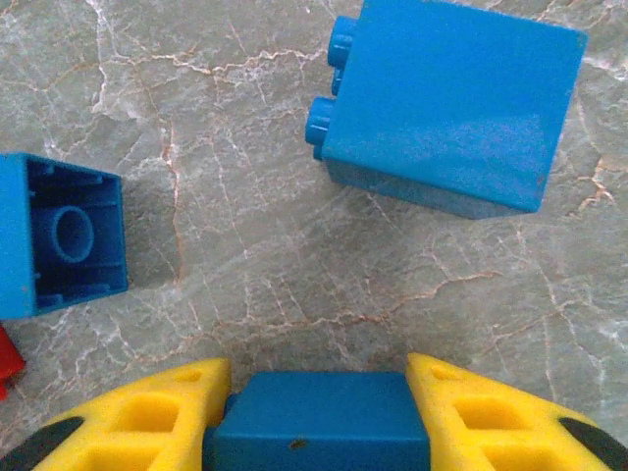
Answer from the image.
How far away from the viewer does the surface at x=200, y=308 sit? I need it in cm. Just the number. 10.1
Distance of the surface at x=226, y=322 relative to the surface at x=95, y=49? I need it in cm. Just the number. 8.2
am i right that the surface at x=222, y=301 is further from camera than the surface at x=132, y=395 Yes
